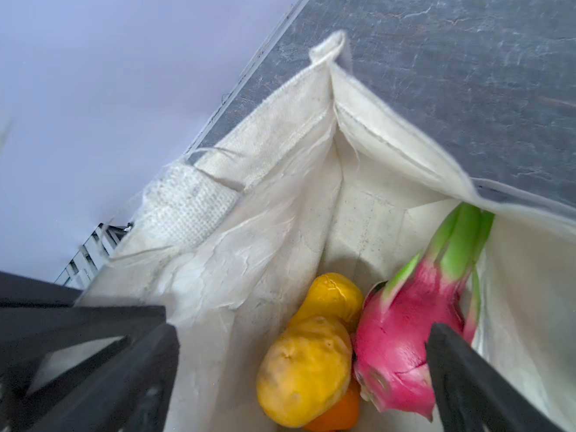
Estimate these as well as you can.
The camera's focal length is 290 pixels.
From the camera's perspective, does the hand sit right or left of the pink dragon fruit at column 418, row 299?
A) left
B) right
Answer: A) left
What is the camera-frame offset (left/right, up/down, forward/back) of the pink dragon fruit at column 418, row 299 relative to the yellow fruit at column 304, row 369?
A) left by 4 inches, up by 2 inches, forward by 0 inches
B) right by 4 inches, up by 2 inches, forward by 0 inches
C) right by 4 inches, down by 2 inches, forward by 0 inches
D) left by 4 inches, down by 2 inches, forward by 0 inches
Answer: B) right by 4 inches, up by 2 inches, forward by 0 inches
